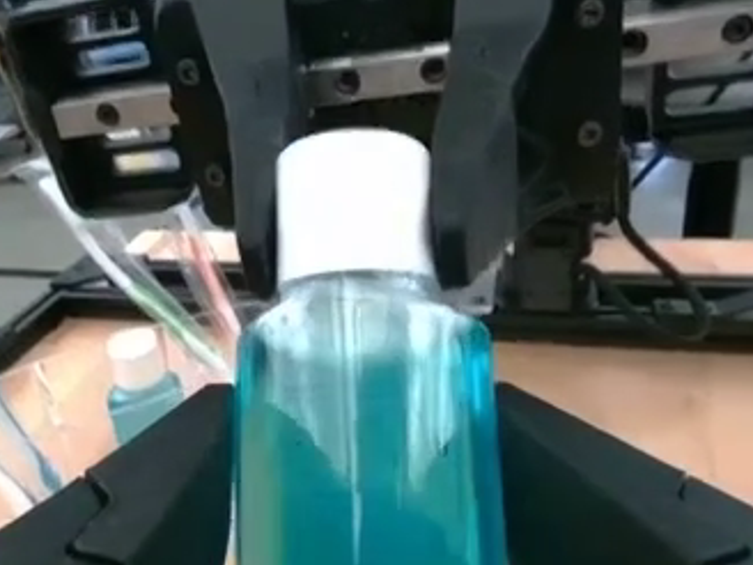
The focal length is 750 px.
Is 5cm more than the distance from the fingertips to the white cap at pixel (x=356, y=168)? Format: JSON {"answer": true}
